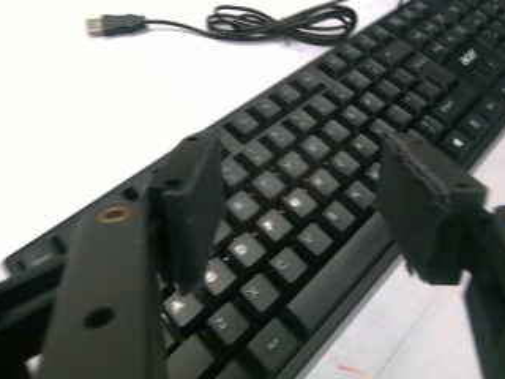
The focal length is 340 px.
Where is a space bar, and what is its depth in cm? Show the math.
Position in the image: (322, 294)
Edge pixels: (327, 264), (352, 285)
Apparent size = √((352 − 327)² + (285 − 264)²) = 33 px
Real size ≈ 1.5 cm
Depth = focal length × real size / apparent size = 340 × 1.5 / 33 = 15.5 cm
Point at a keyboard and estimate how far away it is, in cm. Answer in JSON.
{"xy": [434, 75], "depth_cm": 24.2}
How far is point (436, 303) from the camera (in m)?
0.177
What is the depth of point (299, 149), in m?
0.200
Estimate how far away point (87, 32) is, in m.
0.265
